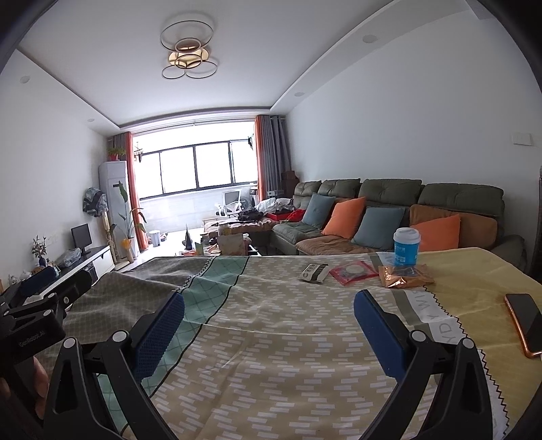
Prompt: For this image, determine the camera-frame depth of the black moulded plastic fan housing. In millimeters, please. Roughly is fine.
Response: not in view

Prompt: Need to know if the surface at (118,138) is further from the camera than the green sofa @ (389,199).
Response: yes

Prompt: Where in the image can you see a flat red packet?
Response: (352,270)

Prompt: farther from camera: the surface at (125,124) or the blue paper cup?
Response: the surface at (125,124)

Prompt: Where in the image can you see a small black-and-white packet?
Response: (315,272)

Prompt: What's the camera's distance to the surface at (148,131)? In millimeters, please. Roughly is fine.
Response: 3131 mm

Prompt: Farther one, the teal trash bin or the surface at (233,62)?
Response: can't see any teal trash bin

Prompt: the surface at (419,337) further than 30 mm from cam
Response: yes

